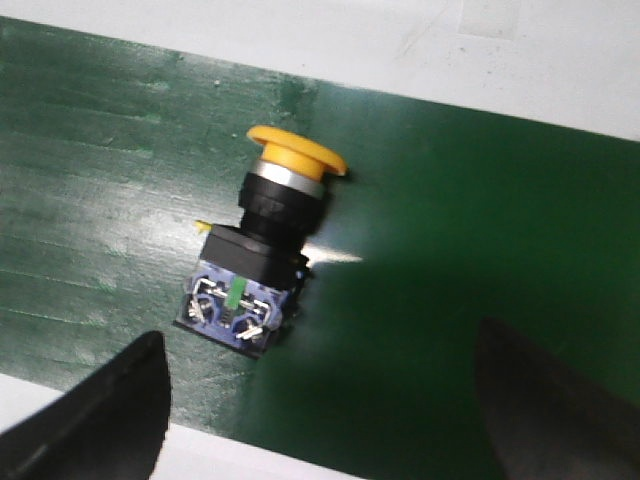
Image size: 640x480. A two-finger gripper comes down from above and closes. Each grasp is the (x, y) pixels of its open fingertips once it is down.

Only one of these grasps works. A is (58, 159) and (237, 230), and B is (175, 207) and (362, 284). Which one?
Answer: B

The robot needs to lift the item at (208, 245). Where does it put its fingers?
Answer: [[201, 217], [335, 268]]

